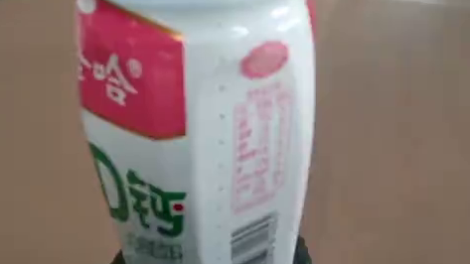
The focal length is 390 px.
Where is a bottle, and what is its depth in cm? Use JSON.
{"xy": [195, 43], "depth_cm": 6.7}
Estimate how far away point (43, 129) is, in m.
0.284
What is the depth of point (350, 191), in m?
0.244
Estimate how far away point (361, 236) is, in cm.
21.7
